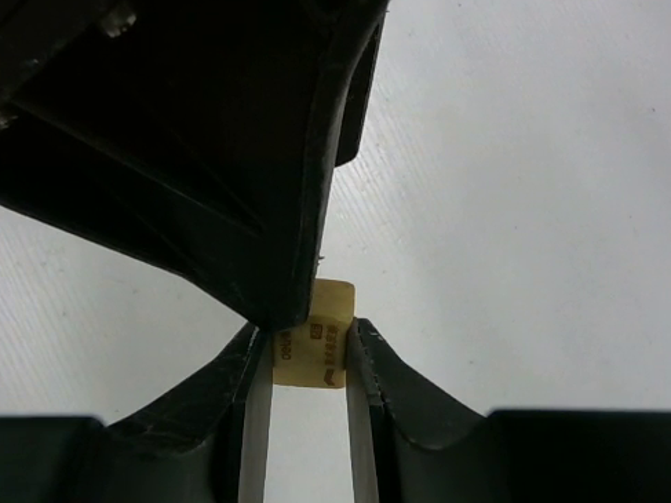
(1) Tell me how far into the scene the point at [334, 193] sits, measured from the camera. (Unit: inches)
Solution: It's 13.3 inches away.
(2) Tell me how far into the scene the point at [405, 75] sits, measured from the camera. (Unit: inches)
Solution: It's 13.8 inches away.
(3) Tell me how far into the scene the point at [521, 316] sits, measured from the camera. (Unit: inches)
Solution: It's 13.6 inches away.
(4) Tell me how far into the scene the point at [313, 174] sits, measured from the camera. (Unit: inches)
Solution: It's 3.4 inches away.
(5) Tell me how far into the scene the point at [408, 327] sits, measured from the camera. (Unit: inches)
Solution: It's 13.2 inches away.
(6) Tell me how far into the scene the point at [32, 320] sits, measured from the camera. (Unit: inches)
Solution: It's 12.0 inches away.
